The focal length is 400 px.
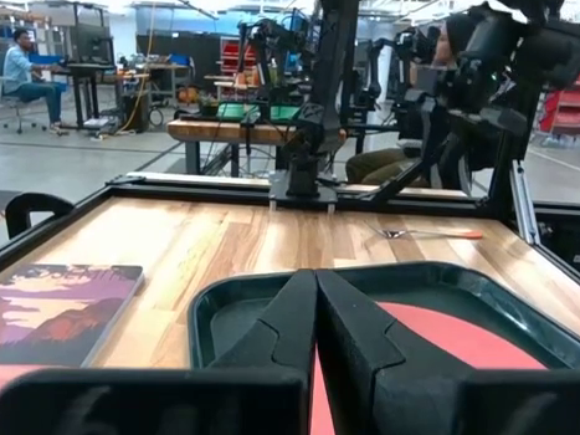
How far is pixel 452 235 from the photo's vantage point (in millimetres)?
668

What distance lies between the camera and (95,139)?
4853mm

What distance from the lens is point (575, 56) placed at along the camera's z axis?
0.48 metres

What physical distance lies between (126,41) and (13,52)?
123.8 centimetres

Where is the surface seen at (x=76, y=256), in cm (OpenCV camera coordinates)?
(-28.4, 5.2, 52.5)

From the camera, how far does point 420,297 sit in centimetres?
47.8

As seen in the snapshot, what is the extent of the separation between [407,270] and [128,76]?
5.13 metres

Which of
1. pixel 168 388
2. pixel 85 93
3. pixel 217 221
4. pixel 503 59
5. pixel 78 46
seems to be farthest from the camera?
pixel 85 93

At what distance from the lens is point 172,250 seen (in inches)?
22.14

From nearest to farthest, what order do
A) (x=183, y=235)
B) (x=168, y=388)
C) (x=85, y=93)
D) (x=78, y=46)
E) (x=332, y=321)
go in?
(x=168, y=388)
(x=332, y=321)
(x=183, y=235)
(x=78, y=46)
(x=85, y=93)

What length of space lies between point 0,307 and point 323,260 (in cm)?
37.9

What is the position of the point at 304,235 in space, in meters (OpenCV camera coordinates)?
(0.023, 0.028, 0.636)

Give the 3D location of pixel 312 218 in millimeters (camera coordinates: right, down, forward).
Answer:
(39, 1, 711)

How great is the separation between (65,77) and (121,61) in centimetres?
85.9

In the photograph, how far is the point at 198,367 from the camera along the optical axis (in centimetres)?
31.9

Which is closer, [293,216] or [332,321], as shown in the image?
[332,321]

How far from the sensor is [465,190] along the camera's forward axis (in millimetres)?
815

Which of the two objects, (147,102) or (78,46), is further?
(147,102)

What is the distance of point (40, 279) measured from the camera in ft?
1.50

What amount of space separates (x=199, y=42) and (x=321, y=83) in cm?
465.1

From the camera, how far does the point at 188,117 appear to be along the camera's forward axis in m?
1.83

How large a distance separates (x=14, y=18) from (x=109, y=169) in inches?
103.49

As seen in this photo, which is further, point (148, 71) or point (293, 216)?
point (148, 71)
